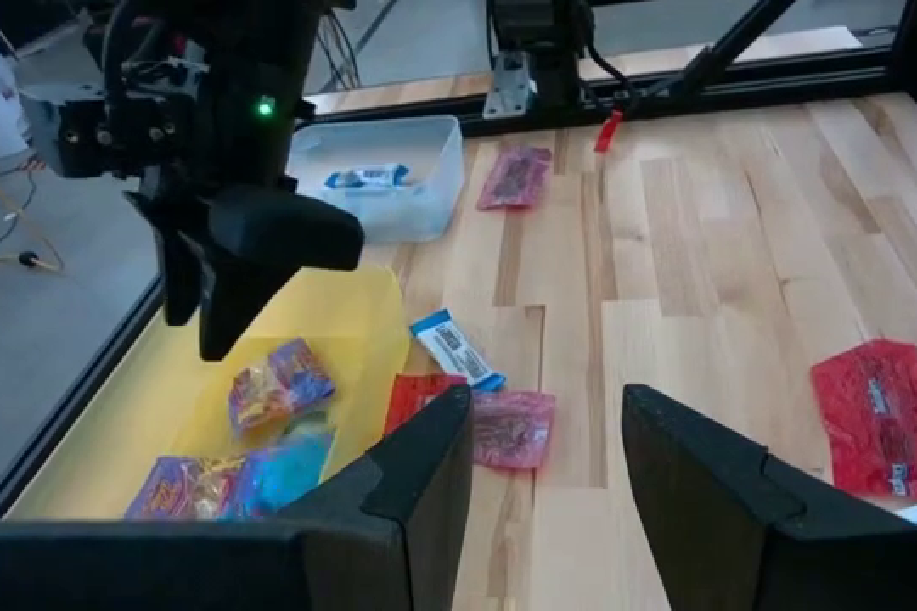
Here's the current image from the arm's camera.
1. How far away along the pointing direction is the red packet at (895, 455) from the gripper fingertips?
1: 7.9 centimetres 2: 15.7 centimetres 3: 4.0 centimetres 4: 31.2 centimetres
2: 15.7 centimetres
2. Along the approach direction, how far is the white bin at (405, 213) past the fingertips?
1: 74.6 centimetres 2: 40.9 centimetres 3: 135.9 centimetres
2: 40.9 centimetres
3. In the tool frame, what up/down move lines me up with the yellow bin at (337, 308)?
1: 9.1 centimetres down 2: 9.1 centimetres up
1: 9.1 centimetres down
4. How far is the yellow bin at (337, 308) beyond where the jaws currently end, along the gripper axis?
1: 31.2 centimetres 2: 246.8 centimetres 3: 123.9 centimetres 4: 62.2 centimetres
1: 31.2 centimetres
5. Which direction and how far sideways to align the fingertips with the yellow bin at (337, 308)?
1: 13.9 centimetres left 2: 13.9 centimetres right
1: 13.9 centimetres left
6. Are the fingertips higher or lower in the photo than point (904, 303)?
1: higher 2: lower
2: lower
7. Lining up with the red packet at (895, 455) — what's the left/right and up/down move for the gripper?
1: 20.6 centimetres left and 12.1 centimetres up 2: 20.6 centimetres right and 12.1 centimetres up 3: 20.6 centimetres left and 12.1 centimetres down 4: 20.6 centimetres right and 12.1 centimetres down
4: 20.6 centimetres right and 12.1 centimetres down
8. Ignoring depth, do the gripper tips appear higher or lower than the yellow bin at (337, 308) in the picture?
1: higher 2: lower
2: lower
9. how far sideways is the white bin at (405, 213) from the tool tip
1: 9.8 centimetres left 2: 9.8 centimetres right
1: 9.8 centimetres left
